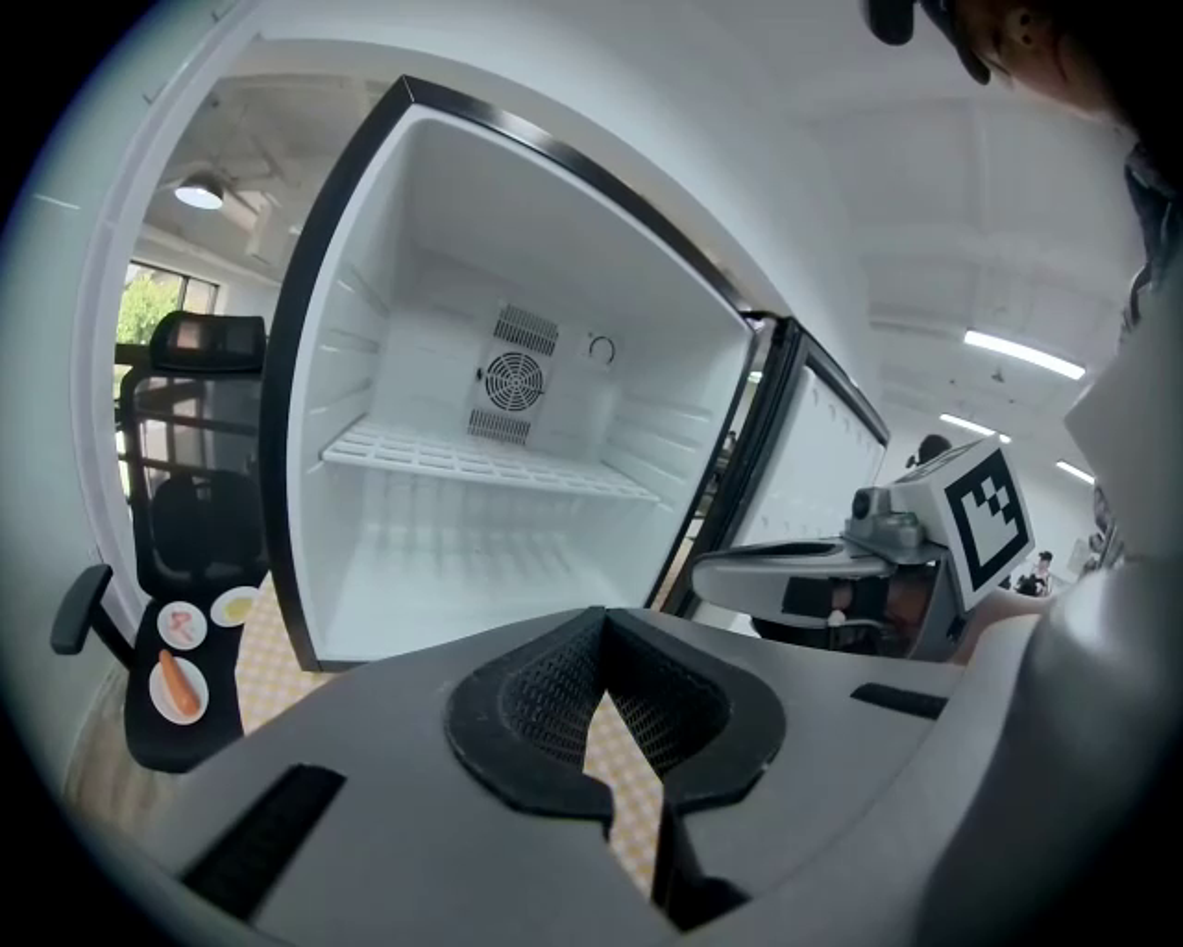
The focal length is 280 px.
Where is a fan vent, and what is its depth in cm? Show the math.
Location: (511, 376)
Edge pixels: (513, 352), (513, 411)
Size in the image = 411 - 352 = 59 px
Physical size ≈ 8.2 cm
Depth = focal length * physical size / size in the image = 280 * 8.2 / 59 = 38.9 cm
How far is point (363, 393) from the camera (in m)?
0.235
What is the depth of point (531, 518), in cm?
46.4
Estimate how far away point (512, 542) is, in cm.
44.0
